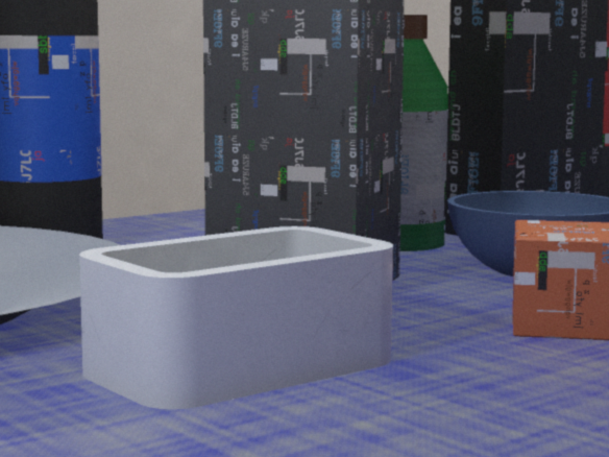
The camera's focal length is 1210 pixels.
<question>From the camera's point of view, is the tray at (x=234, y=313) or the spot at pixel (x=94, y=107) farther away?</question>
<answer>spot at pixel (x=94, y=107)</answer>
<question>From the camera's point of view, is the spot at pixel (x=503, y=42) or the spot at pixel (x=169, y=266) farther away?</question>
<answer>spot at pixel (x=503, y=42)</answer>
<question>From the camera's point of view, is the spot at pixel (x=16, y=120) or the spot at pixel (x=347, y=340) farther away?</question>
<answer>spot at pixel (x=16, y=120)</answer>
<question>From the camera's point of view, is the spot at pixel (x=398, y=326) or the spot at pixel (x=258, y=347) farther away?</question>
<answer>spot at pixel (x=398, y=326)</answer>
<question>Tell me the distance between the spot at pixel (x=169, y=266) and the tray at (x=234, y=313). Use metres.</question>
<answer>0.06</answer>
